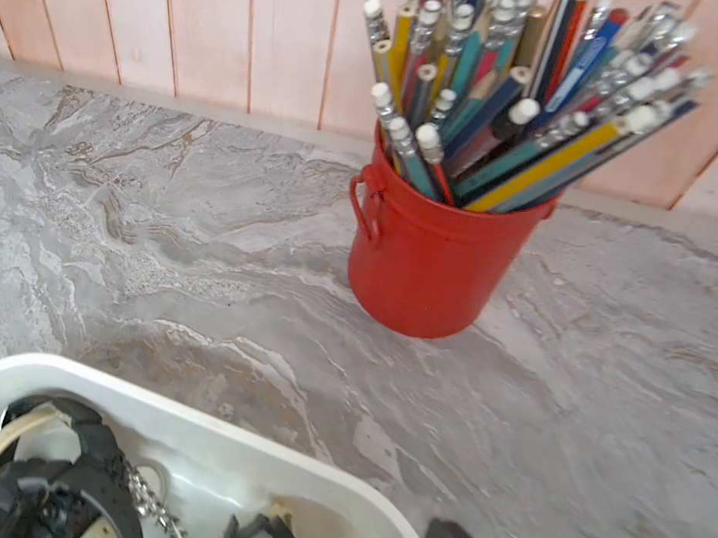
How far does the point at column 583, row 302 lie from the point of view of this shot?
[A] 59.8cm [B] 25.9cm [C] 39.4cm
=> C
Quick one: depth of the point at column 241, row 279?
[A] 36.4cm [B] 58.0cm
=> A
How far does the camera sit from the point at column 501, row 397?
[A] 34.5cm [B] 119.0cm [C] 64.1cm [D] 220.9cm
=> A
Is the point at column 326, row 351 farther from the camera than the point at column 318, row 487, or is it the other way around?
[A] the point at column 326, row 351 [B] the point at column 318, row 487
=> A
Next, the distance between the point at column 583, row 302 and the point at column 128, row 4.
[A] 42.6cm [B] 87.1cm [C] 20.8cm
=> A
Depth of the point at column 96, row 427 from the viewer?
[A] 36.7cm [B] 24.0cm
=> B
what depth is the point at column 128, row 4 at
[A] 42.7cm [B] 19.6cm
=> A
